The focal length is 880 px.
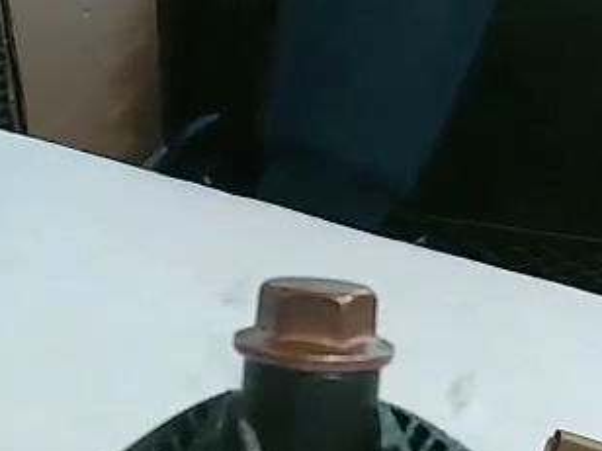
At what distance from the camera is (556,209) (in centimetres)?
67.6

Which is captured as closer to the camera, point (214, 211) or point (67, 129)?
point (214, 211)

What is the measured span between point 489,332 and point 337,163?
14.9cm

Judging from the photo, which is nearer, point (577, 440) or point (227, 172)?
point (577, 440)

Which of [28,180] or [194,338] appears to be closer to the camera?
[194,338]

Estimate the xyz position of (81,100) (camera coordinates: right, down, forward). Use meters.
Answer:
(-0.331, -0.188, 1.366)

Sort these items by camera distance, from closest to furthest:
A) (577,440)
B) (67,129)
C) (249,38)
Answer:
(577,440)
(249,38)
(67,129)

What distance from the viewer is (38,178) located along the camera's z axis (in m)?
0.493

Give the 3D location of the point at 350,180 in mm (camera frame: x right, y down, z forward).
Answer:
(29, -26, 517)

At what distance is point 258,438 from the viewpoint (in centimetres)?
11.9

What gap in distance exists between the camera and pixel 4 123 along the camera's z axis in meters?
1.211

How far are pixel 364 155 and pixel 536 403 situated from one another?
19.3 centimetres

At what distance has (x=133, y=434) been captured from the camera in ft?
1.046

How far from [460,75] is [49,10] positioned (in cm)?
87.2

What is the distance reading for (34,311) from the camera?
1.244ft

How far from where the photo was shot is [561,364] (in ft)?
1.316

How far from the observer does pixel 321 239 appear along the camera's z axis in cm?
47.8

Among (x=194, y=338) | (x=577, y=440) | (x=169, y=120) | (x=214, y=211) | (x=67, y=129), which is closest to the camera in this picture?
(x=577, y=440)

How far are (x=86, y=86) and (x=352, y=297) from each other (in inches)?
52.11

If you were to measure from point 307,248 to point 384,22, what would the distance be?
134 mm

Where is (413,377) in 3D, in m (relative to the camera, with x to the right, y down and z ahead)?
(0.048, 0.066, 0.374)

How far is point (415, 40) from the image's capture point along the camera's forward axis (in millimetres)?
492

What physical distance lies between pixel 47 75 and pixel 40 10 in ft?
0.295
